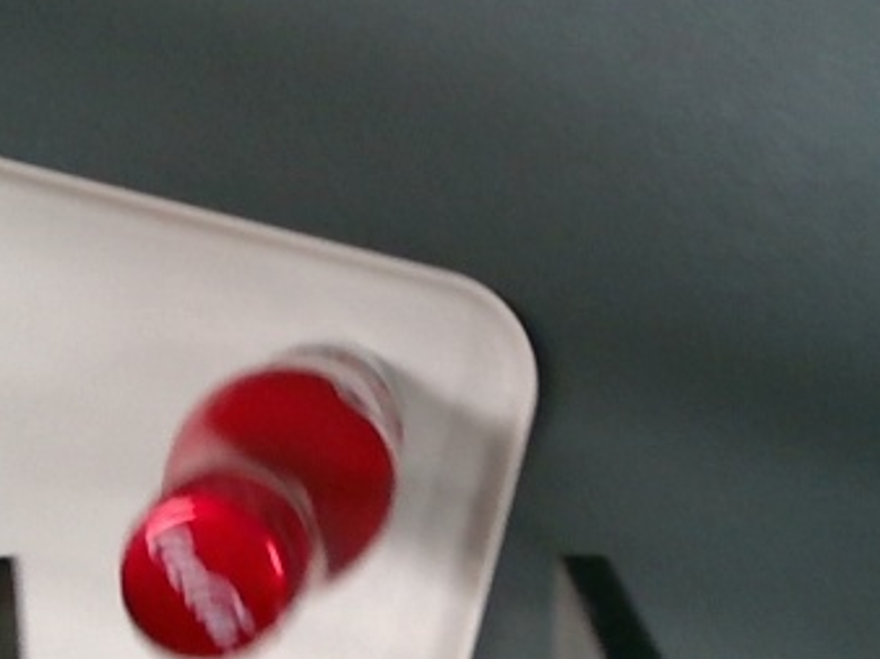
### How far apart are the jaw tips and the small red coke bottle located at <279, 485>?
2.5cm

